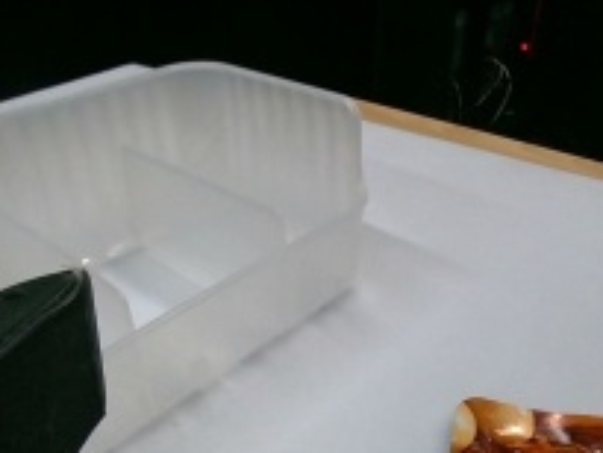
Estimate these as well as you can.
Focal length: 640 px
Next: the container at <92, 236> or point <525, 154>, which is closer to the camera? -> the container at <92, 236>
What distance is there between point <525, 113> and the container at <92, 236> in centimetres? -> approx. 185.2 cm
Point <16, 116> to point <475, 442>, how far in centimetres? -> approx. 25.3 cm
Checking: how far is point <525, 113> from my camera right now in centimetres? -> approx. 197.7 cm
